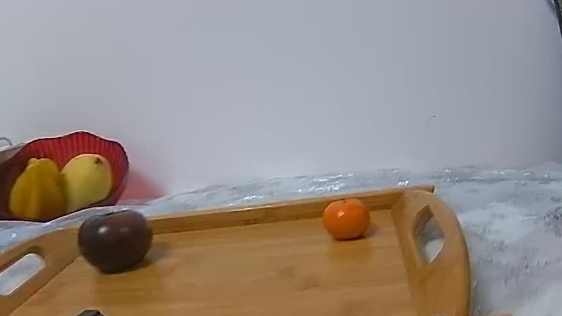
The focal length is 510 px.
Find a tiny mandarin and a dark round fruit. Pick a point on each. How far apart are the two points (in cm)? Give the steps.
Tiny mandarin: at (347, 219), depth ~ 39.2 cm
Dark round fruit: at (113, 241), depth ~ 39.9 cm
Difference across the image ~ 19.0 cm
Depth difference = 39.9 - 39.2 = 0.7 cm
Straight-line distance = sqrt(difference across the image**2 + depth difference**2) = sqrt(19.0**2 + 0.7**2) = 19.0 cm
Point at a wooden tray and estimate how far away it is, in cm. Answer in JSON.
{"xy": [252, 296], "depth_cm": 33.1}
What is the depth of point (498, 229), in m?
0.390
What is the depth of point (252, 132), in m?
0.795
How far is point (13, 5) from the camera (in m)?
0.802
